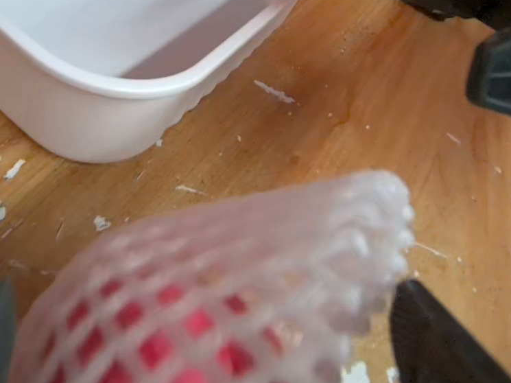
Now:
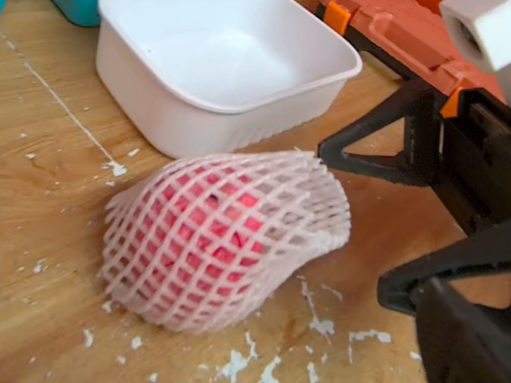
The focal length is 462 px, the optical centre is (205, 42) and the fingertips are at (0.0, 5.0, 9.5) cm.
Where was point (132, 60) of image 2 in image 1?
out of view
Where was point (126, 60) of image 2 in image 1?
out of view
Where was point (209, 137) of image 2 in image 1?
[135, 128]
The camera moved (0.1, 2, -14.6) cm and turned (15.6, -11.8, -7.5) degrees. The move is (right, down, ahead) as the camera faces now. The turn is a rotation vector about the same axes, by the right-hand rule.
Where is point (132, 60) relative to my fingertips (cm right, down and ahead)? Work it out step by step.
In image 1: out of view, so can't triangulate
Depth ≈ 33.3 cm
Right of the camera = (x − centre x) × depth / focal length = (132 − 205) × 33.3 / 462 = -5.3 cm
Down from the camera = (y − centre y) × depth / focal length = (60 − 42) × 33.3 / 462 = 1.3 cm
Offset = (right, down, depth) − fingertips = (-5.3, 1.3, 33.3) − (0.0, 5.0, 9.5) = (-5.3, -3.7, 23.8) cm
If I closed now, would that point be between the fingertips? no
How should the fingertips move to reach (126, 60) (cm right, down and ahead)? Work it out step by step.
In image 1: out of view, so can't triangulate
Depth ≈ 34.3 cm
Right of the camera ≈ -5.8 cm
Down from the camera ≈ 1.2 cm
Offset = (right, down, depth) − fingertips = (-5.8, 1.2, 34.3) − (0.0, 5.0, 9.5) = (-5.8, -3.8, 24.8) cm
If I closed now, would that point be between the fingertips? no
